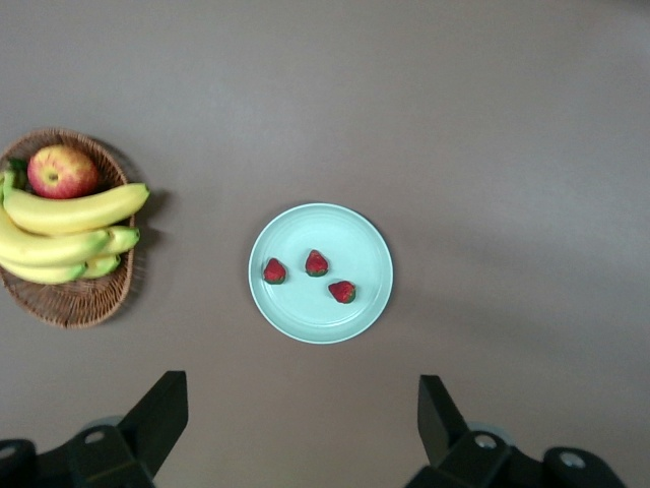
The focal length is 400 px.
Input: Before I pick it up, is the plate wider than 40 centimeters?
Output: nope
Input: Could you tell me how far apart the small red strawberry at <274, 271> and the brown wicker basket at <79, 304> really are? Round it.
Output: They're about 30 centimeters apart.
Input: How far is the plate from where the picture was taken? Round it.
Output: Approximately 57 centimeters.
